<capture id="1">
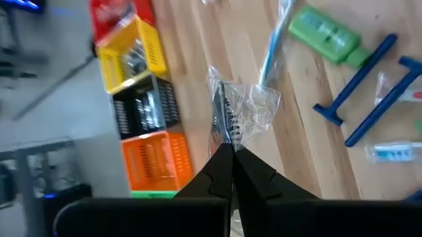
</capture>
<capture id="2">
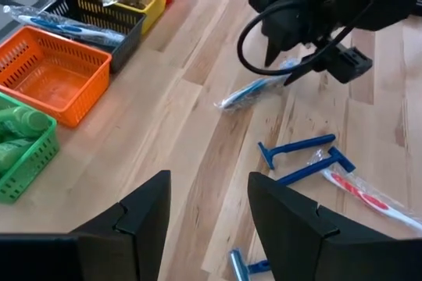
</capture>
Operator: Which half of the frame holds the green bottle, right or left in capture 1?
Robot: right
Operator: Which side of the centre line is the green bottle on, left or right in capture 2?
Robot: left
